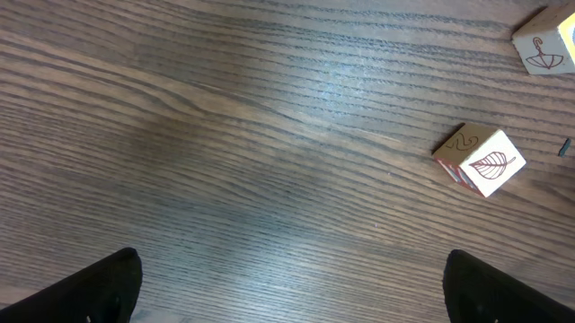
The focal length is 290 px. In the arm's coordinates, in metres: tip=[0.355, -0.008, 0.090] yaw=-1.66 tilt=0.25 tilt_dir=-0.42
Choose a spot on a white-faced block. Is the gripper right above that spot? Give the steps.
White-faced block: pixel (480, 158)
Going straight down, the gripper lands at: (275, 181)
Gap right in the image ≈ 0.115 m
Gap up in the image ≈ 0.020 m
Image right, in the arm's axes = (cos(yaw), sin(yaw)) = (cos(-1.66), sin(-1.66)) = (-0.089, -0.996)
Image up, in the arm's axes = (-sin(yaw), cos(yaw)) = (0.996, -0.089)
Move = gap right · image right + gap up · image up = 0.115 · (-0.089, -0.996) + 0.020 · (0.996, -0.089) = (0.010, -0.116) m
Goal = tip + move = (0.355, -0.008) + (0.010, -0.116) = (0.365, -0.124) m
Distance to move = √(0.010² + (-0.116)²) = 0.116 m
Lined up (within 0.02 m)? 0.116 ≥ 0.02, so no
